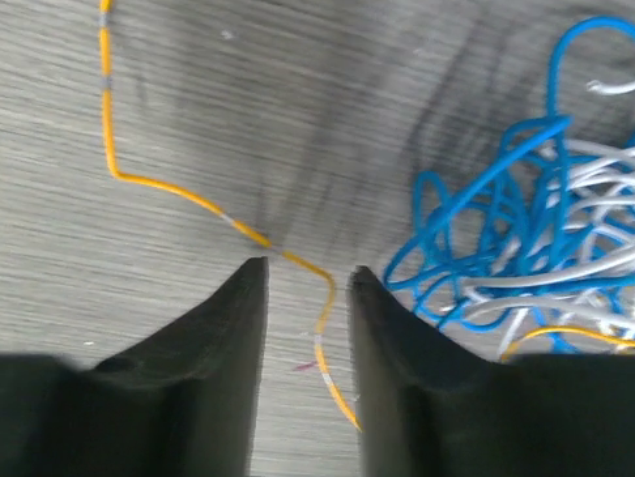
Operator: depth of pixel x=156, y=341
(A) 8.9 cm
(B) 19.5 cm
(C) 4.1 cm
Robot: (A)
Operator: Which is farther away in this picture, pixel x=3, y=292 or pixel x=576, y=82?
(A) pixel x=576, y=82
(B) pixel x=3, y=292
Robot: (B)
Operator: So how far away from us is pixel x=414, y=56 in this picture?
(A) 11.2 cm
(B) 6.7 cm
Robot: (A)
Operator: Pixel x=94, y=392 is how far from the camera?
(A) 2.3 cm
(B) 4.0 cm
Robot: (B)
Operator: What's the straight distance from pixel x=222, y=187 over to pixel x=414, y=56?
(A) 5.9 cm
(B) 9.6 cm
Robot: (A)
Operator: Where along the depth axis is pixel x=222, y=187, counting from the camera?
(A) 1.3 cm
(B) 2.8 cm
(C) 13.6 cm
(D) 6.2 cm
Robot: (C)
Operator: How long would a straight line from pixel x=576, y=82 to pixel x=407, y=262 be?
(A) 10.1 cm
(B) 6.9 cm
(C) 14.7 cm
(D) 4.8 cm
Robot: (B)
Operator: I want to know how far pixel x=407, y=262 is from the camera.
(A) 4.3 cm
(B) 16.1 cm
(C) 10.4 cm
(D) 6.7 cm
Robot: (B)
